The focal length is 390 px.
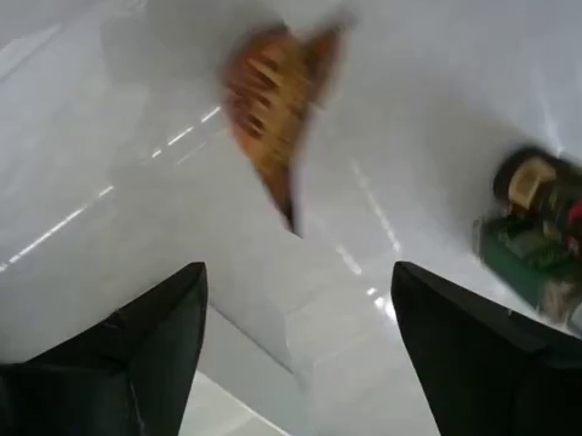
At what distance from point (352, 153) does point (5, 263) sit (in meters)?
0.237

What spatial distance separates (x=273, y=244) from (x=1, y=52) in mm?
194

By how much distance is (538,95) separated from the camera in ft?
0.924

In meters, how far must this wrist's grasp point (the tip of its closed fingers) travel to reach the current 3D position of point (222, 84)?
0.157

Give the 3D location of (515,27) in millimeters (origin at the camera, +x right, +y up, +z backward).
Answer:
(142, 121, -253)

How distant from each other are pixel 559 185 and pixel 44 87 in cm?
31.2

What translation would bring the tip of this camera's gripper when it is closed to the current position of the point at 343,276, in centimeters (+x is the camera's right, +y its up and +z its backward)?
(3.6, -2.9, -20.9)

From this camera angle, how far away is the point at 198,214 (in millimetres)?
261

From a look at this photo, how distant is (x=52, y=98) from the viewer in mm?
207

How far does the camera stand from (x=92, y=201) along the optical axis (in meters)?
0.239

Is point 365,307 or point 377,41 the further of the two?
point 365,307

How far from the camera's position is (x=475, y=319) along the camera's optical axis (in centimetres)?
7.4

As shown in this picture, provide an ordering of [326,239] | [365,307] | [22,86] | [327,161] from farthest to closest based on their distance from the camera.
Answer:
[365,307], [326,239], [327,161], [22,86]

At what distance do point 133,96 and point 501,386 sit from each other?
0.710ft

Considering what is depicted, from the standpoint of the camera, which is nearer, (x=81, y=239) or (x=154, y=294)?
(x=154, y=294)

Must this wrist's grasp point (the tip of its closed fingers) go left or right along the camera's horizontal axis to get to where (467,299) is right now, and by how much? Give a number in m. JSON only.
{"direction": "right", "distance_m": 0.031}

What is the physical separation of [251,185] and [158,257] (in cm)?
8.2

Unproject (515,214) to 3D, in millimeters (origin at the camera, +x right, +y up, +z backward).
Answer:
(166, 2, -298)

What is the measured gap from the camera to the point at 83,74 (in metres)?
0.205

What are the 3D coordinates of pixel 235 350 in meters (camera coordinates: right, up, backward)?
(-0.040, -0.096, -0.284)

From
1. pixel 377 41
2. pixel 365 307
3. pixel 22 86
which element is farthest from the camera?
pixel 365 307

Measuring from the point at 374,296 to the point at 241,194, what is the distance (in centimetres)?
15.1

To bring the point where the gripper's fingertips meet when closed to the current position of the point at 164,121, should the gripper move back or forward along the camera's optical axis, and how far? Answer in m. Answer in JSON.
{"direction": "forward", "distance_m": 0.118}

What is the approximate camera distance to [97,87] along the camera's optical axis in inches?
8.27

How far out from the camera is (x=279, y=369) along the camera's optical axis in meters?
0.339

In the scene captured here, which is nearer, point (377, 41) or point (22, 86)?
point (22, 86)

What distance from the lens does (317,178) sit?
0.270 metres
